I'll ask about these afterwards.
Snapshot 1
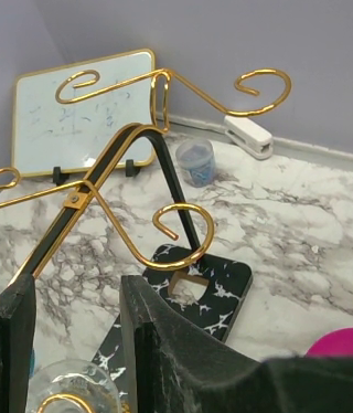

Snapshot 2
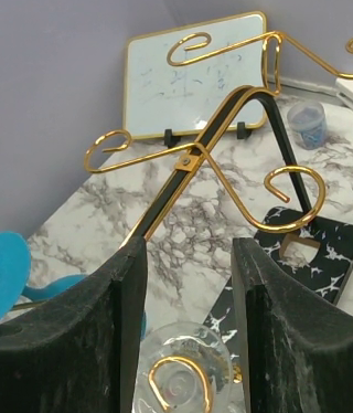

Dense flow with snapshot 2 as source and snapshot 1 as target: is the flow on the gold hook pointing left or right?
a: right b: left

b

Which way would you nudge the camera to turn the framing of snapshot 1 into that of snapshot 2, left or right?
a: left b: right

a

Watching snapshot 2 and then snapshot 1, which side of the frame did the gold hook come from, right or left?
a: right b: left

a

